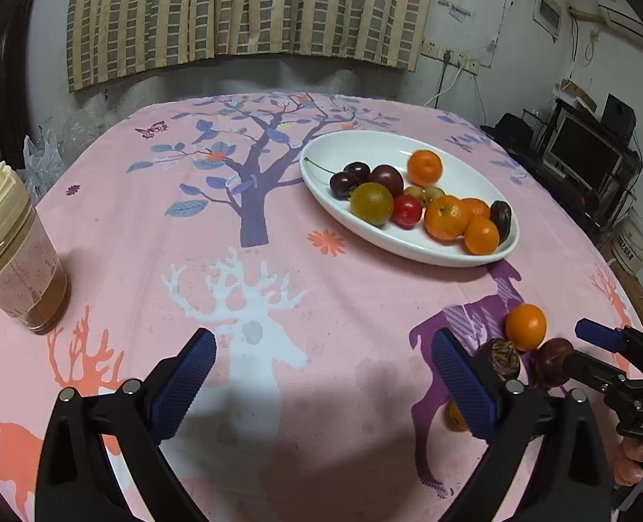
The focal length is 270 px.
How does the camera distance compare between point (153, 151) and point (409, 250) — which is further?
point (153, 151)

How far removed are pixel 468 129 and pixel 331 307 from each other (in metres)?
0.667

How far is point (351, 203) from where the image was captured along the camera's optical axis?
0.727ft

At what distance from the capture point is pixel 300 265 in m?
0.200

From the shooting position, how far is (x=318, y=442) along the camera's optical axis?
0.120m

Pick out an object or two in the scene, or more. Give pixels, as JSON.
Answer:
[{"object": "lidded jar", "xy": [16, 254]}]

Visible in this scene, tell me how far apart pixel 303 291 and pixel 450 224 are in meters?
0.140

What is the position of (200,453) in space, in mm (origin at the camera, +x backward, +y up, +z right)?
(-103, -103, -65)

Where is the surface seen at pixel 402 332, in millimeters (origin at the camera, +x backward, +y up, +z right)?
(-172, -49, 55)

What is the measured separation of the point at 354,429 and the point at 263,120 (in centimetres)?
44.3

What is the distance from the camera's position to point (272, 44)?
668 millimetres

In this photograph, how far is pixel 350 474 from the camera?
107mm

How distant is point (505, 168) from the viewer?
419mm

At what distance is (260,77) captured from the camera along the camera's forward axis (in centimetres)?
84.1

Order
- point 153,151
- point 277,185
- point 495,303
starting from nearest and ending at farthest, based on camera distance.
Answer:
1. point 495,303
2. point 277,185
3. point 153,151

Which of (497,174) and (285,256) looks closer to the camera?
(285,256)

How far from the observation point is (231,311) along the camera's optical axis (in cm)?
16.8

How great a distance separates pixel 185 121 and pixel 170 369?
457 mm
